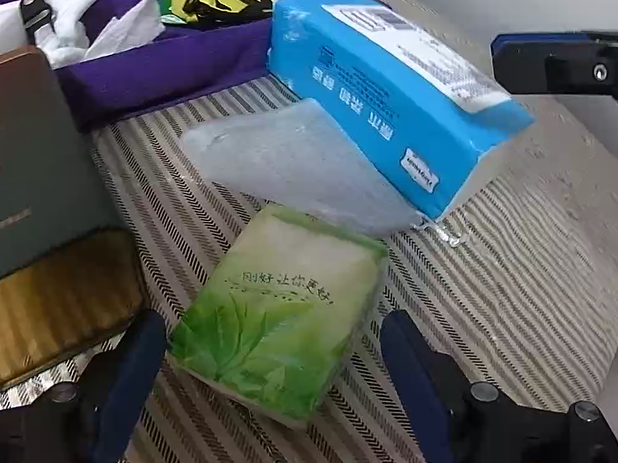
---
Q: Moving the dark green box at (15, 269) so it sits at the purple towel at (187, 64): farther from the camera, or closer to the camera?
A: farther
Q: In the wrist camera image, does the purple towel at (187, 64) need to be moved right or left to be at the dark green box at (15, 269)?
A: left
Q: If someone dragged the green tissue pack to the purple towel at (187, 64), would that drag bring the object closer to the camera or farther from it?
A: farther
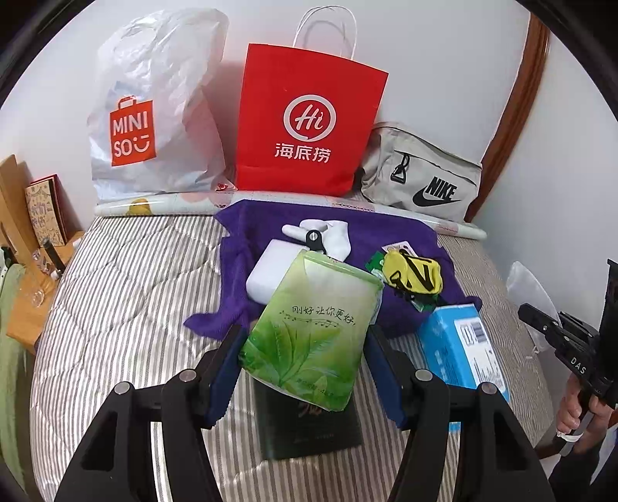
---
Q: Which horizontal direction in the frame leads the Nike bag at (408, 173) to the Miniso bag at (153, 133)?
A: left
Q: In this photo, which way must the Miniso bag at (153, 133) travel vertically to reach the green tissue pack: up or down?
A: down
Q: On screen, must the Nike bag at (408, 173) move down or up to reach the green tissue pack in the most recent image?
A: down
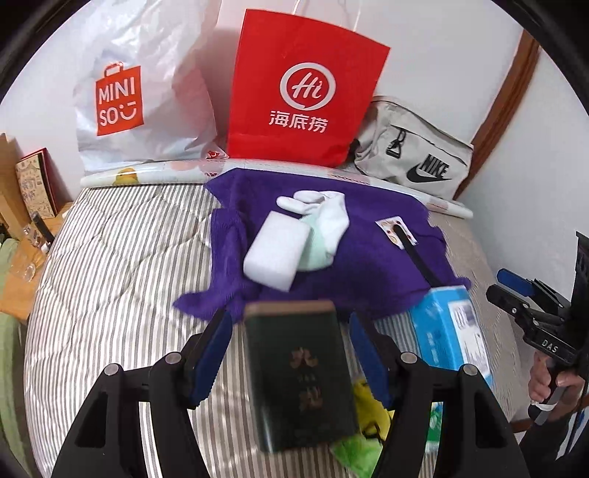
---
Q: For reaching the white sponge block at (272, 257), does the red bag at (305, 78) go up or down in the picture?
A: down
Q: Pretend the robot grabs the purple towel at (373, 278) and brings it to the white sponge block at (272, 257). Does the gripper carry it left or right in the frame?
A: left
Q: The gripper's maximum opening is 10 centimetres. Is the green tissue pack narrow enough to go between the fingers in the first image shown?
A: Yes.
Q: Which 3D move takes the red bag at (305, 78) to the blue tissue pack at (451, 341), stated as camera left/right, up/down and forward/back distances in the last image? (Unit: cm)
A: right 16.4; down 36.6; back 6.3
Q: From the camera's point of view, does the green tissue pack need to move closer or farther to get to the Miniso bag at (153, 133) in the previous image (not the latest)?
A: farther
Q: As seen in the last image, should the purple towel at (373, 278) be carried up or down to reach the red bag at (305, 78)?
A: up
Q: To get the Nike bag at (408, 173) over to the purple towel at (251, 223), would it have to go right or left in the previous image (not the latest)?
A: left
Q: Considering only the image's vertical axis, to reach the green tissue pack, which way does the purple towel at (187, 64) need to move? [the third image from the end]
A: down
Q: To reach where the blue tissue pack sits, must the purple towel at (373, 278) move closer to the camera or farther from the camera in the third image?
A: closer
